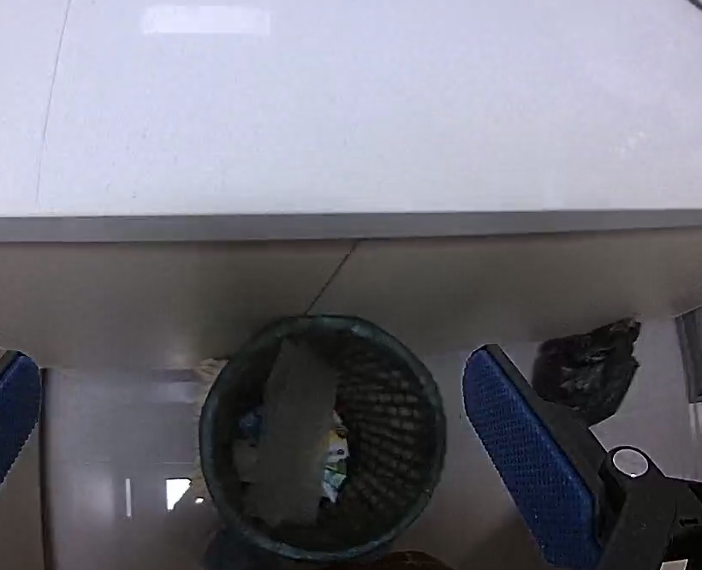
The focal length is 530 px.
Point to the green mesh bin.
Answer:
[405, 495]

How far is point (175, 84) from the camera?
0.935ft

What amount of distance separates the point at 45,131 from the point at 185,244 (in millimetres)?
122

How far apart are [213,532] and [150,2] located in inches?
38.17

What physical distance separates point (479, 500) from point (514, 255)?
858mm

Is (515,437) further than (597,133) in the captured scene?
No

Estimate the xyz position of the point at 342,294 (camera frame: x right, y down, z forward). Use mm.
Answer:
(-9, 10, 532)

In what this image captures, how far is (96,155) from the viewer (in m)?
0.26

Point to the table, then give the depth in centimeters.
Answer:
(255, 20), 31.5 centimeters

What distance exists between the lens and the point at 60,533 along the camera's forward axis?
0.87 metres

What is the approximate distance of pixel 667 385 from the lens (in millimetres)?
1349

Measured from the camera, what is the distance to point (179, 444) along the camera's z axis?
98.7 centimetres

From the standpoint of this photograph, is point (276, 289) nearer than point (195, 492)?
Yes

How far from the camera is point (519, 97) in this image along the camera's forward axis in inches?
13.84

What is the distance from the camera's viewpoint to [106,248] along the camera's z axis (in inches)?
12.84

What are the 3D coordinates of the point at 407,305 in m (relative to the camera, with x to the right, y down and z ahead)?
(0.067, 0.025, 0.620)

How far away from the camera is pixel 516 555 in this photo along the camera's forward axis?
1118 millimetres

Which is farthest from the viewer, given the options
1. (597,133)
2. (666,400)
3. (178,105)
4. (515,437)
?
(666,400)

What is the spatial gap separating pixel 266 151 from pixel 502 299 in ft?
1.50
